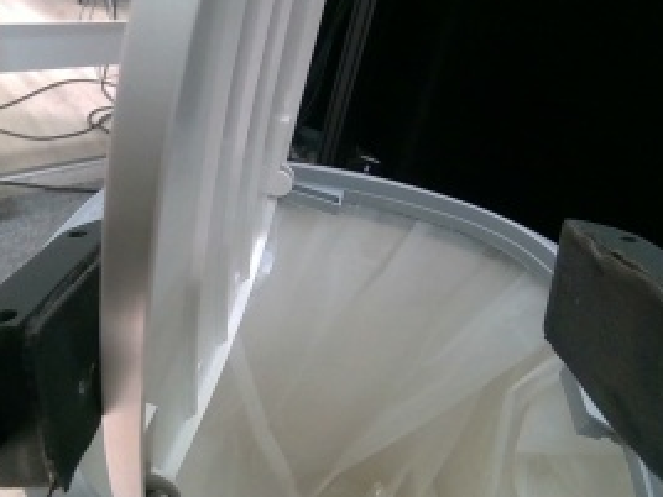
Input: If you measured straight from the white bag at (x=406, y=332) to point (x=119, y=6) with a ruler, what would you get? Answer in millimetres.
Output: Around 2679 millimetres.
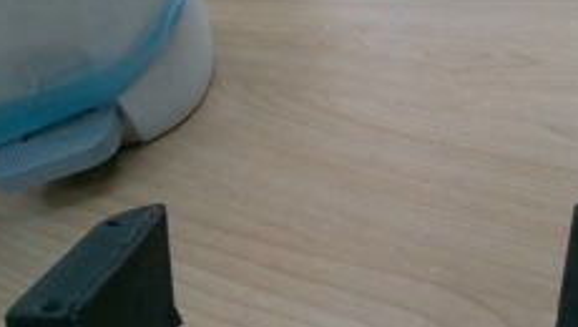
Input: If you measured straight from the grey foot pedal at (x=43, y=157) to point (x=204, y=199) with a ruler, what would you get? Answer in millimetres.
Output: Around 83 millimetres.
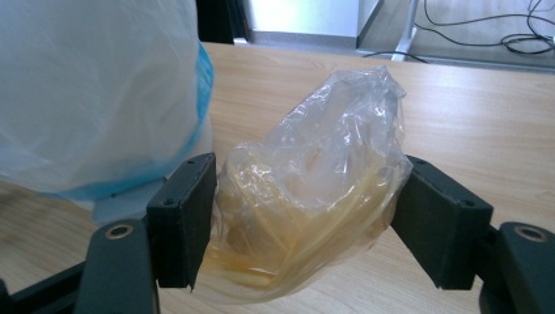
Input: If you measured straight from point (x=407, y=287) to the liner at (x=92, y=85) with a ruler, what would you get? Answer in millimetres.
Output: Around 255 millimetres.
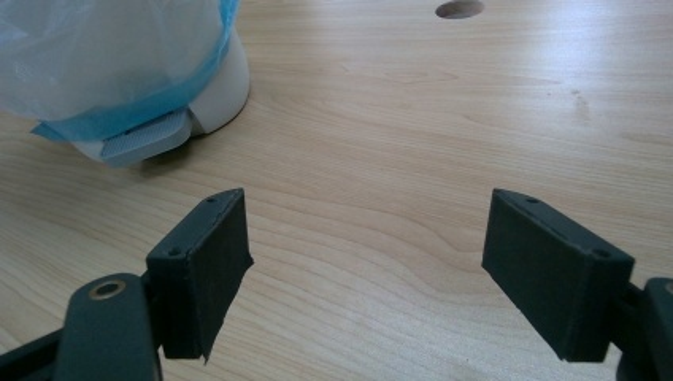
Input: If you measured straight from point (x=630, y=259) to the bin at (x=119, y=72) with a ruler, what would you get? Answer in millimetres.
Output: Around 273 millimetres.
